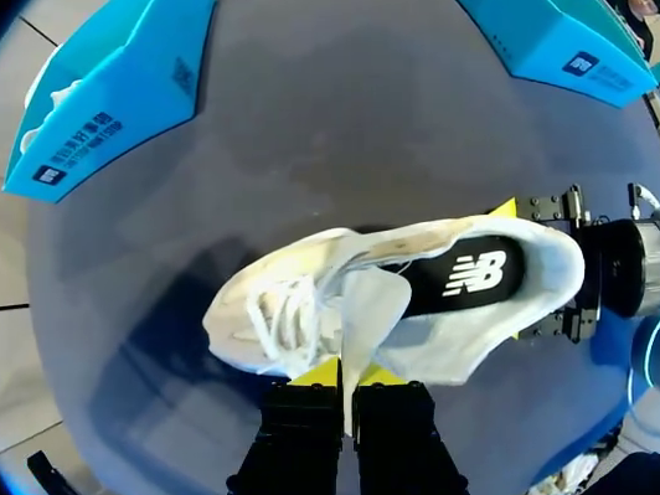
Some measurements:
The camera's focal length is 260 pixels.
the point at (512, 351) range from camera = 21 cm
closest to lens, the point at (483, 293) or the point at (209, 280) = the point at (483, 293)
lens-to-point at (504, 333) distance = 14 cm
